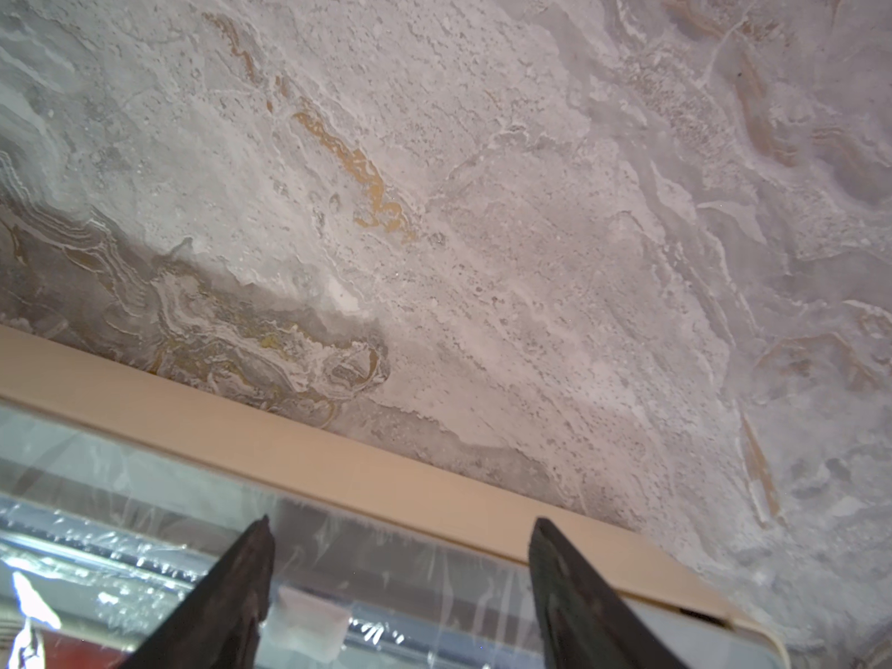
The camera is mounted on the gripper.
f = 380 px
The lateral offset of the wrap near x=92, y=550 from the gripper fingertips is 3.1 inches to the left.
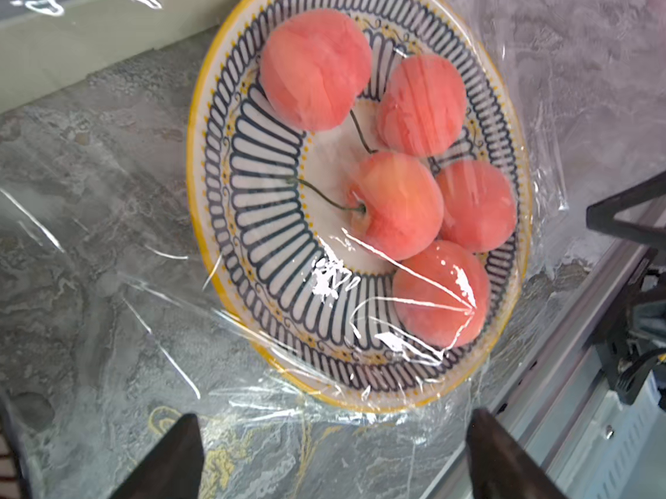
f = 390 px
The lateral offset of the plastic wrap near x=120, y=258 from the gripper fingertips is 3.5 inches to the left.
